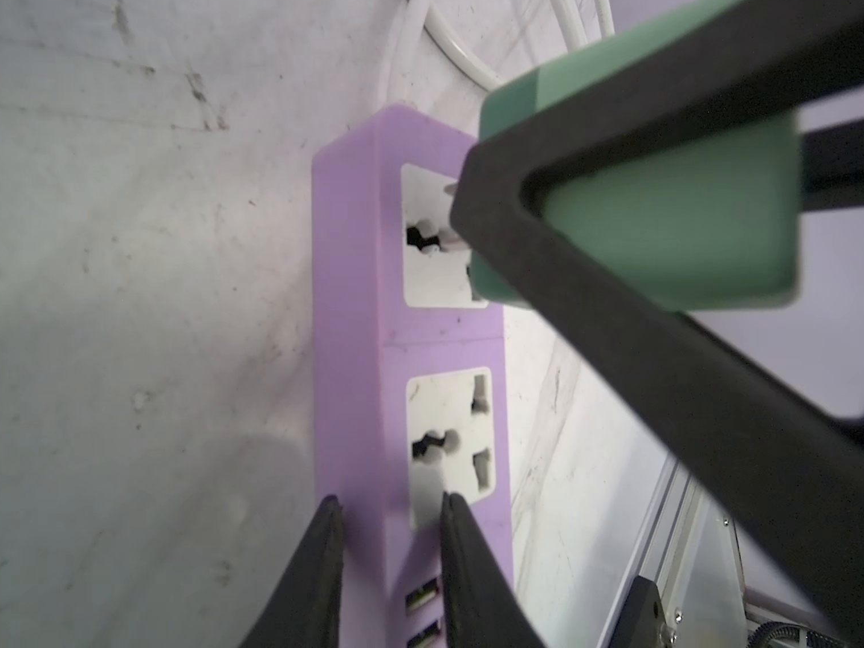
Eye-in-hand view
Q: To pan the camera from the strip at 350,319 toward the blocky green plug at 672,225, which way should it not turn, left or right?
A: left
Q: After a left-right flip of the image, is the blocky green plug at 672,225 to the left or right of the strip at 350,319?
A: left
Q: In a depth map coloured red for near and blue for far, would the blocky green plug at 672,225 be redder than the strip at 350,319?
A: yes
Q: With two side-by-side cameras at this spot, which would have the bigger pixel offset between views: the blocky green plug at 672,225 or the strip at 350,319?
A: the blocky green plug
